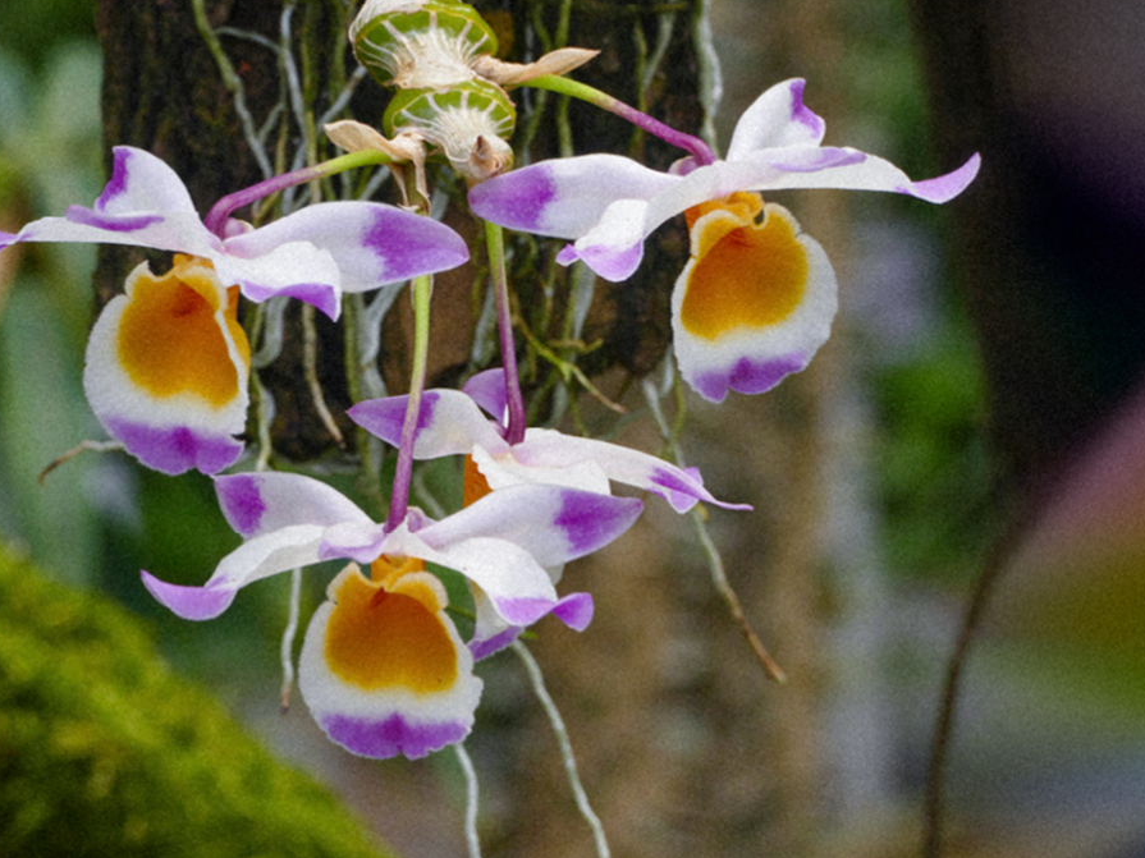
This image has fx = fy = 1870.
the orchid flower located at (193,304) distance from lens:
0.189 metres
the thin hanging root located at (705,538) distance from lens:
0.230 metres
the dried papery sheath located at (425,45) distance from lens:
0.195 metres
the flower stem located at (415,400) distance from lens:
0.185 metres
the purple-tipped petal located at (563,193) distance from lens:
0.181 metres
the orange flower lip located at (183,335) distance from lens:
0.189 metres
